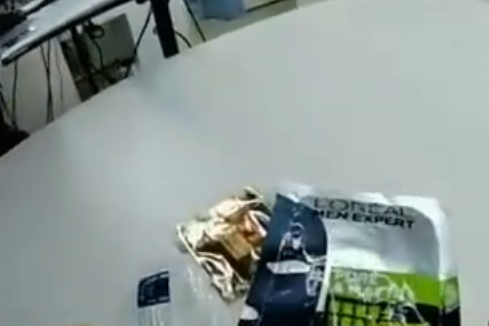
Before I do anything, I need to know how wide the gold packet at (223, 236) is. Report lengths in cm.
5 cm
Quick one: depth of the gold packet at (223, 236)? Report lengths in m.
0.21 m
